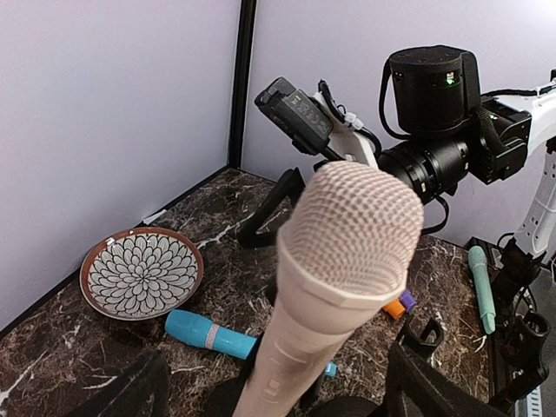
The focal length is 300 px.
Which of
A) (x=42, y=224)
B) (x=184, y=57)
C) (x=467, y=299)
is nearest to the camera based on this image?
(x=42, y=224)

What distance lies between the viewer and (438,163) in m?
0.210

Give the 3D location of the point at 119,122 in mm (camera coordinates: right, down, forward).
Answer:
(-268, -154, 468)

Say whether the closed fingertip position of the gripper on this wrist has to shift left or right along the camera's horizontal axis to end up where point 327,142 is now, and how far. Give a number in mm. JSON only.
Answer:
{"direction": "right", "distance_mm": 35}

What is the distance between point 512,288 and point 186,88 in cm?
80.6

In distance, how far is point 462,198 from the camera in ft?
2.135

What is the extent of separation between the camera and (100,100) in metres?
0.411

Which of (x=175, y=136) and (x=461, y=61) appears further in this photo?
(x=175, y=136)

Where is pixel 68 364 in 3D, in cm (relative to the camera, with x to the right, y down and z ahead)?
(-27.8, 21.2, 30.6)

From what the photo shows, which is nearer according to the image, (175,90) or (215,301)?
(215,301)

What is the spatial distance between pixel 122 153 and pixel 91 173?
74 millimetres

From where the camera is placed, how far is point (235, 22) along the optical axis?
656 millimetres

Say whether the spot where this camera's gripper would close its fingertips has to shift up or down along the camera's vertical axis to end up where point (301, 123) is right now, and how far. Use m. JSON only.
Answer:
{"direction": "up", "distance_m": 0.108}

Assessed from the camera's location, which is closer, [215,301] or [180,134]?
[215,301]

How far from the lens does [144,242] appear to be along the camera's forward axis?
20.04 inches

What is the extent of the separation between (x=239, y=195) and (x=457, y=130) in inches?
22.32

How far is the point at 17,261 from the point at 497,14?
1028 millimetres

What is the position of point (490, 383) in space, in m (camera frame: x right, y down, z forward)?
(0.355, 0.280, 0.332)

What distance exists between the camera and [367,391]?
0.339 meters

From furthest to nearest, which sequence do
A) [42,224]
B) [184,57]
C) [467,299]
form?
[184,57], [467,299], [42,224]

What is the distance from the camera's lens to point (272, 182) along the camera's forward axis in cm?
78.8

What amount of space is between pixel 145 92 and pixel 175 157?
7.36 inches

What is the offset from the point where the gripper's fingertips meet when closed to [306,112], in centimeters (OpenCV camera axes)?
(2.0, -11.5, 8.8)

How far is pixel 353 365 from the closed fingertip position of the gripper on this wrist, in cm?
34.7

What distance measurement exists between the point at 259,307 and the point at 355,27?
62.9 cm

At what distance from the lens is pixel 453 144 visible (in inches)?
8.42

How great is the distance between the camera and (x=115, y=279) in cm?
43.9
